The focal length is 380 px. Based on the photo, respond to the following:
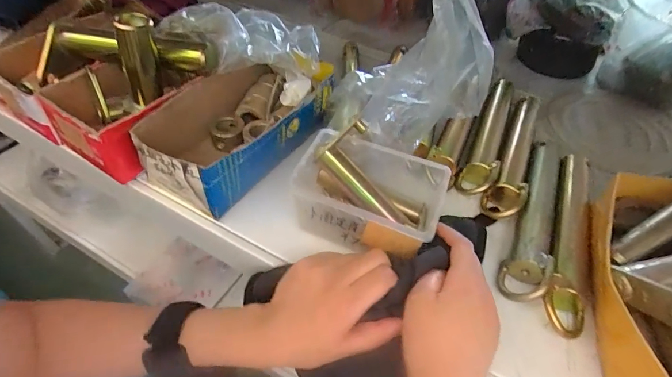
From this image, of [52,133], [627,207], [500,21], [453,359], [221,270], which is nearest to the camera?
[453,359]

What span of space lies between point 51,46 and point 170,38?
128 millimetres

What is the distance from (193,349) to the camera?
0.999ft

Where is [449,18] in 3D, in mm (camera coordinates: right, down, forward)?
(109, -164, 362)

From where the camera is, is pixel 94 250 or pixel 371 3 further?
pixel 94 250

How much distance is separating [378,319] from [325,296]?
4.4cm

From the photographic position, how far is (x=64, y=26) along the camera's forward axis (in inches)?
16.04

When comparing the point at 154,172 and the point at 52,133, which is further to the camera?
the point at 52,133

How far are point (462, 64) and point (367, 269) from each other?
23.3 cm

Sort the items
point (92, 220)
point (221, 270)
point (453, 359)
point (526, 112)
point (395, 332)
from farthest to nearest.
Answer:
point (92, 220) > point (221, 270) > point (526, 112) > point (395, 332) > point (453, 359)

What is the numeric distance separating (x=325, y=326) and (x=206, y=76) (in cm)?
29.4

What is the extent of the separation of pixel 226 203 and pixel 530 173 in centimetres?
31.6

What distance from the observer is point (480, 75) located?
1.262ft

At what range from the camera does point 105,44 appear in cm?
40.2

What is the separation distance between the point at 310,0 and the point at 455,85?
16.78 inches

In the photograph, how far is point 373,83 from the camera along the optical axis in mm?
415

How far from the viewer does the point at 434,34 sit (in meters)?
0.373

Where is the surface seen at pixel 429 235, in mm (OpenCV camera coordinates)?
(71, 36, 286)

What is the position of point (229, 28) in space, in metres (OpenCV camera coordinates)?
(-0.115, -0.174, 0.410)

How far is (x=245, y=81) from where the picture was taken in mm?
456

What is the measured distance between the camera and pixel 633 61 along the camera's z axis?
49.7 cm

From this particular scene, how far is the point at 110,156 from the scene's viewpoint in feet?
1.204
